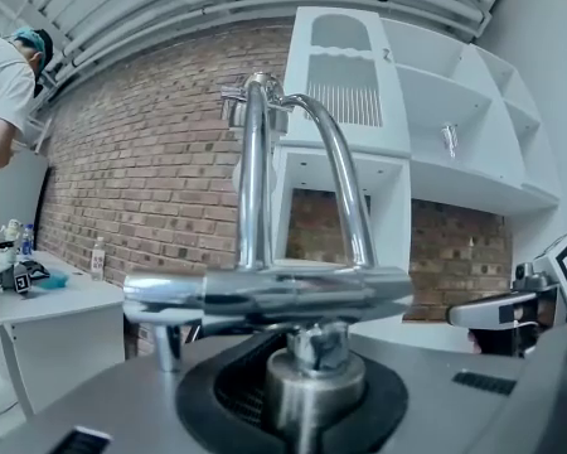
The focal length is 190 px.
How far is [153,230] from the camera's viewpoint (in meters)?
0.725

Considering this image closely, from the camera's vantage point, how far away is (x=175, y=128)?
0.786m

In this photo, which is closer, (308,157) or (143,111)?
(308,157)

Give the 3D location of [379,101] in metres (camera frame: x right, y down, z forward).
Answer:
(0.229, -0.293, 0.372)

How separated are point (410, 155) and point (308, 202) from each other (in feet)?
1.233

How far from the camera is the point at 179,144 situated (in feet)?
2.522

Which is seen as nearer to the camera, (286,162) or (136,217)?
(286,162)

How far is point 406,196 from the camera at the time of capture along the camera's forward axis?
1.152 feet

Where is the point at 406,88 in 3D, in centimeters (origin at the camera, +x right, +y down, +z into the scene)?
(38.9, -43.0, 45.8)

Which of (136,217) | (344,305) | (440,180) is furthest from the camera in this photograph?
(136,217)

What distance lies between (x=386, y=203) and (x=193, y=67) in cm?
124.0

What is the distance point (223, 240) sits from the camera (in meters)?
0.685

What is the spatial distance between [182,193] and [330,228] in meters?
0.613

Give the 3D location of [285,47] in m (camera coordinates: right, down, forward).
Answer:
(0.018, -0.968, 0.792)

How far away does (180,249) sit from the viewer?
699 millimetres

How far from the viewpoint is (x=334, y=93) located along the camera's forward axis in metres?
0.390

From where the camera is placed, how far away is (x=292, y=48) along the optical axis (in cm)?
41.3

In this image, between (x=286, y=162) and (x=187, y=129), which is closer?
(x=286, y=162)

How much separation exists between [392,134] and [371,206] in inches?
9.87

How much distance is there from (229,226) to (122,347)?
725mm

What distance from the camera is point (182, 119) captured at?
0.790m

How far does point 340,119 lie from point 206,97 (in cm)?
77.1

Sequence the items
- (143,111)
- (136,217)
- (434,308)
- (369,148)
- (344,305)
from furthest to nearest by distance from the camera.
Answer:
(143,111), (136,217), (434,308), (369,148), (344,305)
